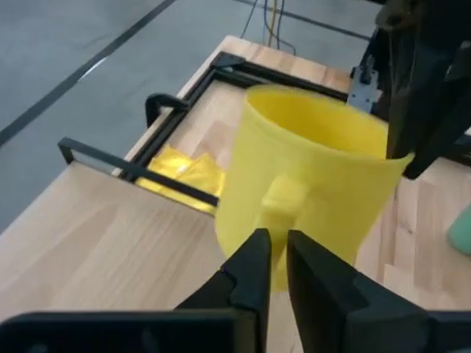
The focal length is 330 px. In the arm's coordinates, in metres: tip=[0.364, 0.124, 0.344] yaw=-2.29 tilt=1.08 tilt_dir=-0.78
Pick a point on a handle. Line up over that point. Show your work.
Handle: at (282, 199)
Where the gripper would land: below the picture
Error right in the picture ≈ 0.002 m
Error up in the picture ≈ 0.016 m
Picture right, in the arm's axes = (cos(yaw), sin(yaw)) = (cos(-2.29), sin(-2.29)) = (-0.659, -0.752)
Picture up, in the arm's axes = (-sin(yaw), cos(yaw)) = (0.752, -0.659)
Move = error right × picture right + error up × picture up = 0.002 × (-0.659, -0.752) + 0.016 × (0.752, -0.659) = (0.011, -0.012) m
Goal = tip + move = (0.364, 0.124) + (0.011, -0.012) = (0.375, 0.112) m
Length of the move = √(0.011² + (-0.012)²) = 0.016 m
Lined up to begin with (within 0.02 m)? 0.016 < 0.02, so yes
